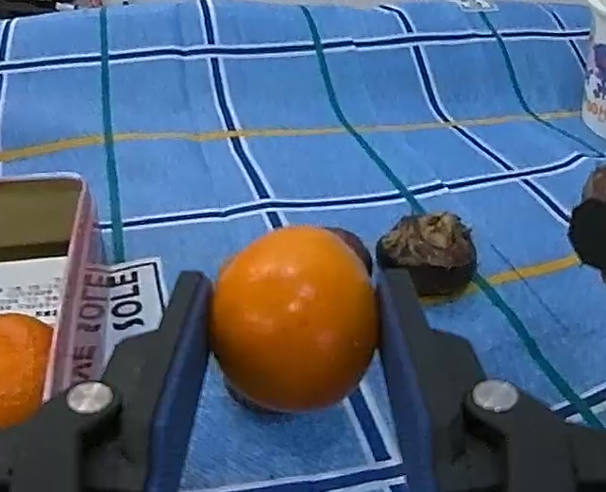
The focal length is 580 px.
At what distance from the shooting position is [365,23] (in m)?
0.419

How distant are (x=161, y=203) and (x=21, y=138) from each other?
11.6 cm

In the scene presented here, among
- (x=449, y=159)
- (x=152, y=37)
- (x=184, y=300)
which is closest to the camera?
(x=184, y=300)

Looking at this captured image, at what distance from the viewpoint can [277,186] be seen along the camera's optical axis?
0.314 metres

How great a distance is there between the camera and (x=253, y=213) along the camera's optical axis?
0.962 ft

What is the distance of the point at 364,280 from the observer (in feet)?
0.381

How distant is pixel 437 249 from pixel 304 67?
0.688 feet

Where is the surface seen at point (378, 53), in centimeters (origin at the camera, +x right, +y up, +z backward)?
(5.7, 14.2, -41.0)

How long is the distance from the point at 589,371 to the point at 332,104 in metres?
0.257

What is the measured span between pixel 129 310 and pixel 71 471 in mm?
178

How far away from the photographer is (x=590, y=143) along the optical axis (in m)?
0.374

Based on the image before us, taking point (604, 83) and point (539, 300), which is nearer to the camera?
point (539, 300)

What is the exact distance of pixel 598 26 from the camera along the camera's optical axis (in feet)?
1.159

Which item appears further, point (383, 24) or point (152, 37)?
point (383, 24)

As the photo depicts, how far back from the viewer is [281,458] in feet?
0.605

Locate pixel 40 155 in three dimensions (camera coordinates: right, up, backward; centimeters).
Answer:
(-16.2, 5.1, -32.7)

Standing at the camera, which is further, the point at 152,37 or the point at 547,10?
the point at 547,10

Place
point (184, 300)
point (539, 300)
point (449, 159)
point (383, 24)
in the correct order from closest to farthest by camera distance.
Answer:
point (184, 300) < point (539, 300) < point (449, 159) < point (383, 24)

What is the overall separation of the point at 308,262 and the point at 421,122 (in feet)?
0.998

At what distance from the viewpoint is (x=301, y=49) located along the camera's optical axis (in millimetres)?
402

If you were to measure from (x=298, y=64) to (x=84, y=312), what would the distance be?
26.7 cm

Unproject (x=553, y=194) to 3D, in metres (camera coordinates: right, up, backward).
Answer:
(0.147, 0.026, -0.316)

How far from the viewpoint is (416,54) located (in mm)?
414
